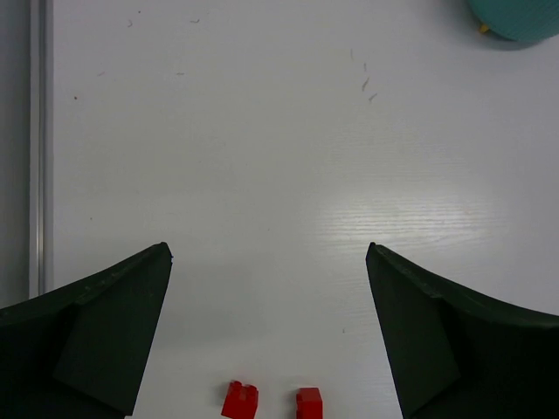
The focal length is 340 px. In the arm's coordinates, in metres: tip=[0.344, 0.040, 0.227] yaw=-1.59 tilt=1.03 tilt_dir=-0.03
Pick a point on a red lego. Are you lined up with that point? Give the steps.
Red lego: pixel (241, 401)
Where the gripper would land if it went straight down: (272, 260)
Offset right in the image ≈ -0.030 m
Offset up in the image ≈ -0.133 m
Image right, in the arm's axes = (cos(yaw), sin(yaw)) = (cos(-1.59), sin(-1.59)) = (-0.019, -1.000)
Image up, in the arm's axes = (-sin(yaw), cos(yaw)) = (1.000, -0.019)
Move = offset right × image right + offset up × image up = -0.030 × (-0.019, -1.000) + (-0.133) × (1.000, -0.019) = (-0.132, 0.033) m
Goal = tip + move = (0.344, 0.040) + (-0.132, 0.033) = (0.212, 0.073) m
Distance to move = √((-0.132)² + 0.033²) = 0.136 m
Lined up (within 0.02 m)? 0.136 ≥ 0.02, so no
